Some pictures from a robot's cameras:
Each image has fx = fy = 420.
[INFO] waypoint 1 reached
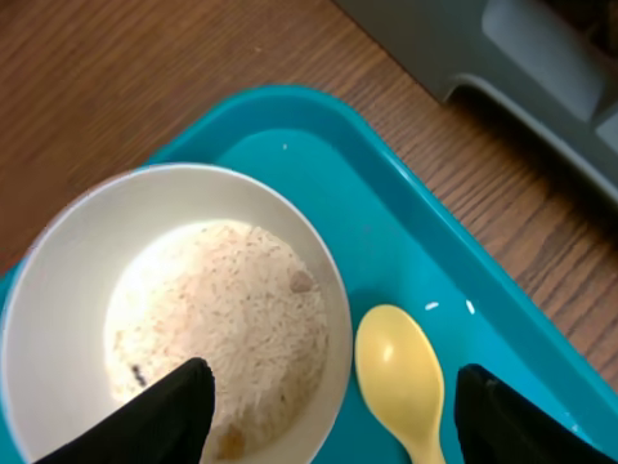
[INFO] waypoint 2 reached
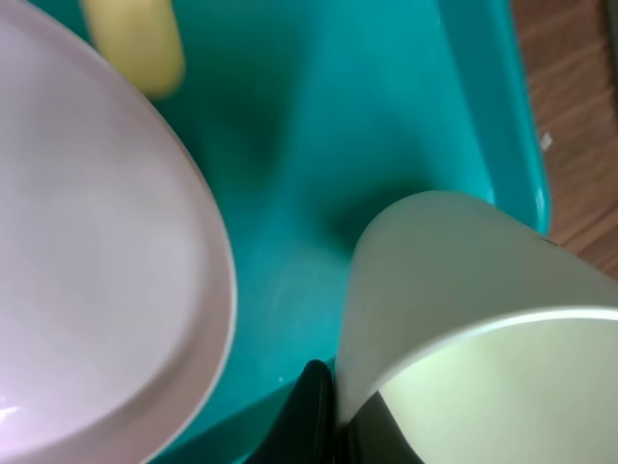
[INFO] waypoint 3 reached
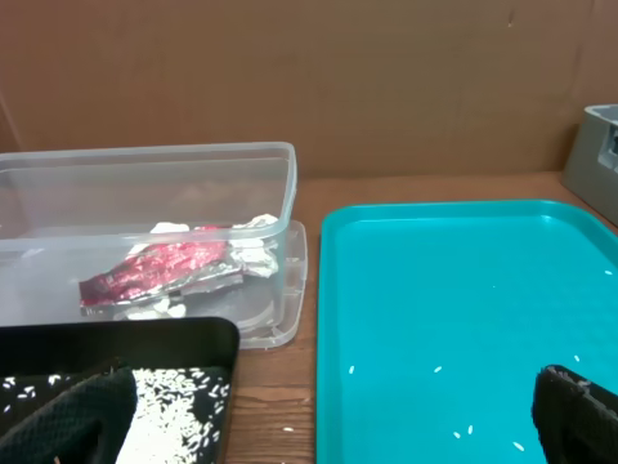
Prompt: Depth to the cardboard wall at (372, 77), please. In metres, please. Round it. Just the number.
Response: 0.54

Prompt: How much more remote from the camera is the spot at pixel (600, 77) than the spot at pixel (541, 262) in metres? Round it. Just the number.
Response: 0.13

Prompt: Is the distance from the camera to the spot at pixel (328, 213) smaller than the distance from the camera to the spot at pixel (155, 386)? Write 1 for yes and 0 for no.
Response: 0

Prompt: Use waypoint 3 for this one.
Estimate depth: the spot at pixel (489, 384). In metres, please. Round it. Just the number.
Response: 0.28

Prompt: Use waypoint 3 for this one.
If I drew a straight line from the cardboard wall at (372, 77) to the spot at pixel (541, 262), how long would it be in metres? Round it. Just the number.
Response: 0.31

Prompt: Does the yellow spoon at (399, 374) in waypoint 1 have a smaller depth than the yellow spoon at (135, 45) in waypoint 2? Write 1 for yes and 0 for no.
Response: 0

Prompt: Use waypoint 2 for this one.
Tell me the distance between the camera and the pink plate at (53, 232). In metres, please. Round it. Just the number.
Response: 0.14

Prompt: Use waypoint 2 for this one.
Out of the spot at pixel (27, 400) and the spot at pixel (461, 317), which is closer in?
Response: spot at pixel (461, 317)

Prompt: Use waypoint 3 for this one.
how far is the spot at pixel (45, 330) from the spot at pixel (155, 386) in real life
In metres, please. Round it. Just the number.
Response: 0.08

